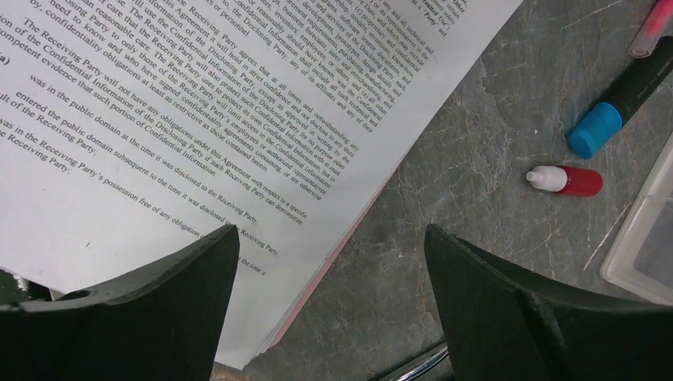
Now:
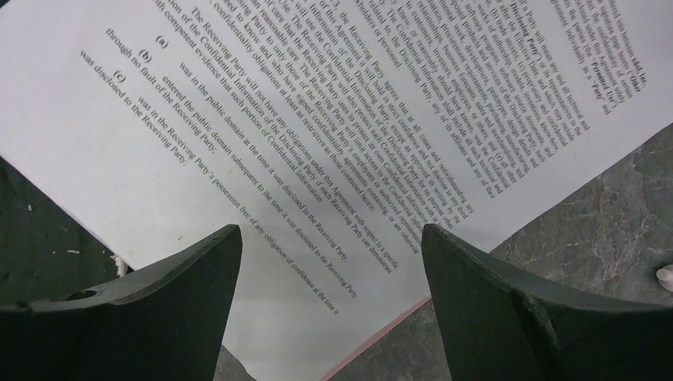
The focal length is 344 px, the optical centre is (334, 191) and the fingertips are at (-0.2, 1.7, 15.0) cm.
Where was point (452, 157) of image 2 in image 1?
[324, 104]
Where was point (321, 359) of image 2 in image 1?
[261, 323]
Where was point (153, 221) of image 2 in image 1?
[53, 235]
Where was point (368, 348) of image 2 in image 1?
[305, 303]
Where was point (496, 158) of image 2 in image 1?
[362, 96]
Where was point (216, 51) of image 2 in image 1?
[63, 56]
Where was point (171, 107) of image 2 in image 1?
[35, 120]
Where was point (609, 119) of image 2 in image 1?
[447, 40]
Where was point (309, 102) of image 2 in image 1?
[174, 86]
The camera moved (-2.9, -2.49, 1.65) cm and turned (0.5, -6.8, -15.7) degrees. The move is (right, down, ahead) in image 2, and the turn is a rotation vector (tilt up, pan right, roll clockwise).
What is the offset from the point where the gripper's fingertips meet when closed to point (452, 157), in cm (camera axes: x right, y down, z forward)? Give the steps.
In image 1: (324, 104)
Lens distortion: small
Corrected for the turn = (324, 104) rotated by (-0.5, 6.8, 15.7) degrees = (388, 113)
Disparity in x = 388 - 452 = -64 px
Pixels from centre = 388 - 334 = 54 px
Depth = (focal length * move right - pixels from centre * move ahead) / disparity = (344 * (-2.9) - 54 * 1.65) / (-64) = (-997.6 - 89.1) / (-64) = -1086.7 / (-64) = 17.0 cm
Right of the camera = (x - centre x) * depth / focal length = (452 - 334) * 17.0 / 344 = 5.8 cm
Down from the camera = (y - centre y) * depth / focal length = (157 - 191) * 17.0 / 344 = -1.7 cm
From the fingertips = (right, down, depth) - fingertips = (5.8, -1.7, 17.0) - (-0.2, 1.7, 15.0) = (6.0, -3.4, 2.0) cm
Is that point where the fingertips would close? no
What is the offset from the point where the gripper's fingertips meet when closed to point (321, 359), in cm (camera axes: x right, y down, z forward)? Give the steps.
In image 1: (261, 323)
Lens distortion: small
Corrected for the turn = (261, 323) rotated by (-0.5, 6.8, 15.7) degrees = (270, 305)
Disparity in y = 305 - 359 = -54 px
Pixels from centre = 305 - 191 = 114 px
Depth = (focal length * move down - pixels from centre * move ahead) / disparity = (344 * (-2.49) - 114 * 1.65) / (-54) = (-856.56 - 188.1) / (-54) = -1044.66 / (-54) = 19.3 cm
Right of the camera = (x - centre x) * depth / focal length = (321 - 334) * 19.3 / 344 = -0.7 cm
Down from the camera = (y - centre y) * depth / focal length = (359 - 191) * 19.3 / 344 = 9.4 cm
From the fingertips = (right, down, depth) - fingertips = (-0.7, 9.4, 19.3) - (-0.2, 1.7, 15.0) = (-0.5, 7.7, 4.3) cm
Is that point where the fingertips would close? no
